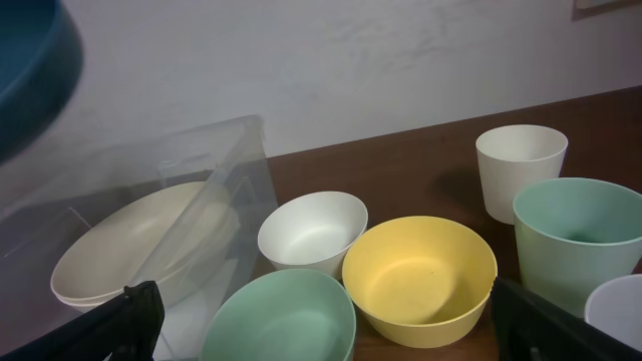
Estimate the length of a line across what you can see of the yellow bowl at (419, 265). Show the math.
Real span ~ 11.7 cm
Opposite edges: (351, 247), (483, 308)
Apparent span = sqrt((483 - 351)**2 + (308 - 247)**2) = 145 px
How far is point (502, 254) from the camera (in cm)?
31.2
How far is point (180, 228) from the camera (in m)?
0.24
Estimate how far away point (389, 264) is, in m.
0.32
